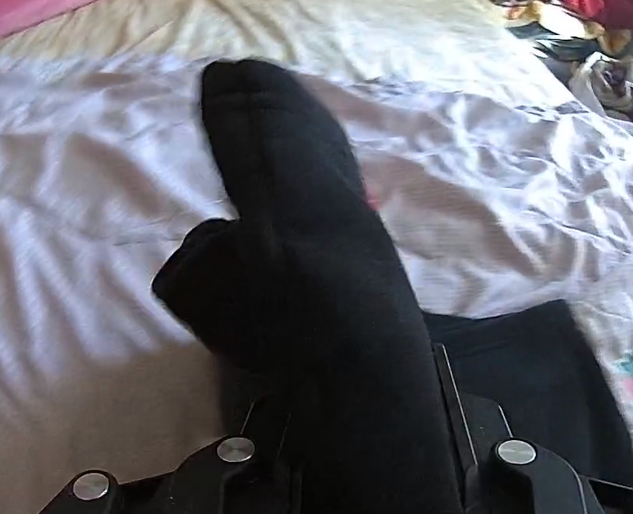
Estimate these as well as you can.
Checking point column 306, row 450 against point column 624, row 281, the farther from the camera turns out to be point column 624, row 281.
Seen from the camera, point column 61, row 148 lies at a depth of 34.2cm.
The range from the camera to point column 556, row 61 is 139.9cm.
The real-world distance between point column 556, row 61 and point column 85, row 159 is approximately 157.1cm.
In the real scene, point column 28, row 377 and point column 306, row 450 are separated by 23.3cm, point to point.
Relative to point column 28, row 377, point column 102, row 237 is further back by 7.3cm.
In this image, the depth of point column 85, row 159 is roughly 34.2cm.
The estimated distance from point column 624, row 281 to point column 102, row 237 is 43.4cm.
